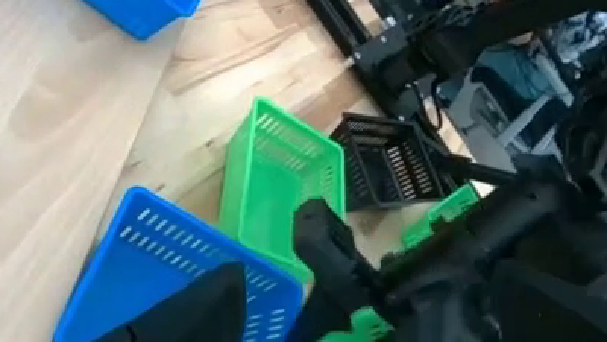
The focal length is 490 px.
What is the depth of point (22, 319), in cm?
25.6
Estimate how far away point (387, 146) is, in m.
0.669
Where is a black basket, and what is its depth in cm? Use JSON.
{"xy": [392, 178], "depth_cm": 65.6}
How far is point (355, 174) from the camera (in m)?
0.538
